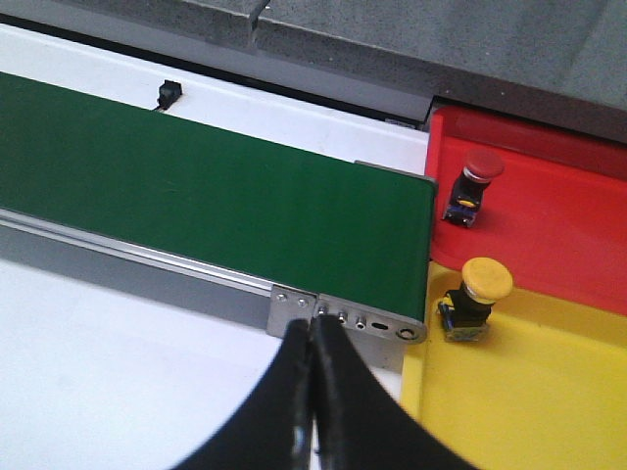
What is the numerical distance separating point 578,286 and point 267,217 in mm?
304

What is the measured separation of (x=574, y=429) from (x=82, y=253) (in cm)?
42.5

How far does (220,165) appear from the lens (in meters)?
0.416

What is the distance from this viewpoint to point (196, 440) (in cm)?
33.4

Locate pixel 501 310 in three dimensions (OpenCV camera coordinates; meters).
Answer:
(0.169, 0.077, 0.431)

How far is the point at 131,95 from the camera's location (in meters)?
0.583

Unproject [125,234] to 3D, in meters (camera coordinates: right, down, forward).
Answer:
(-0.136, 0.008, 0.356)

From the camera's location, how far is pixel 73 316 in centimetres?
38.4

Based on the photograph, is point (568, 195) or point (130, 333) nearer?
point (130, 333)

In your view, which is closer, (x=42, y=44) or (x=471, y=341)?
(x=471, y=341)

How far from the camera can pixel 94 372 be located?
0.357m

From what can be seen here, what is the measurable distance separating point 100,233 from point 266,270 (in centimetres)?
12.4

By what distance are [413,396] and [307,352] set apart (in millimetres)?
288

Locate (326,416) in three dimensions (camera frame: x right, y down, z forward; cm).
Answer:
(0.3, 3.2, 7.9)

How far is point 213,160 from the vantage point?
41.9cm

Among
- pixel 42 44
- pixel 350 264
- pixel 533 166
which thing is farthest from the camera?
pixel 42 44

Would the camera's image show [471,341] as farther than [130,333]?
Yes

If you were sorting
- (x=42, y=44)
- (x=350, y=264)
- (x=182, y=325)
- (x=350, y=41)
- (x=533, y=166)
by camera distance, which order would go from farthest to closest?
(x=42, y=44), (x=533, y=166), (x=350, y=41), (x=182, y=325), (x=350, y=264)

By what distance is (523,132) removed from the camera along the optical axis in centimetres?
57.0

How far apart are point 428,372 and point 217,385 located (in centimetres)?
16.6

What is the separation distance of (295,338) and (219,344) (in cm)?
30.1

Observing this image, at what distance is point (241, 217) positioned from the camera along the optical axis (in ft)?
1.250

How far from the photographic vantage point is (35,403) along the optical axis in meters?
0.337
